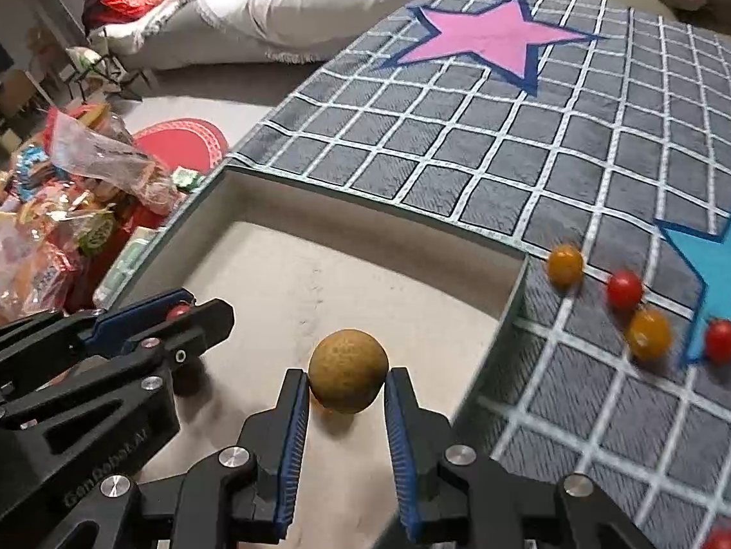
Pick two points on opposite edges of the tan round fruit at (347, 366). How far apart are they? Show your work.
Physical span: about 2.7 cm
Endpoints: (327, 408), (365, 333)
Apparent span = sqrt((365 - 327)^2 + (408 - 333)^2) = 84 px
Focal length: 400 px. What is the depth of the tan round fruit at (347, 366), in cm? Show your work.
Distance = focal length * physical span / apparent span = 400 * 2.7 / 84 = 12.9 cm
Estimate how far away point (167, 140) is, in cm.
81.2
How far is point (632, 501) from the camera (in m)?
0.12
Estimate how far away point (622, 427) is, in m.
0.14
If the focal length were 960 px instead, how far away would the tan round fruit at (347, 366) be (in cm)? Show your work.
Distance = focal length * physical span / apparent span = 960 * 2.7 / 84 = 30.9 cm
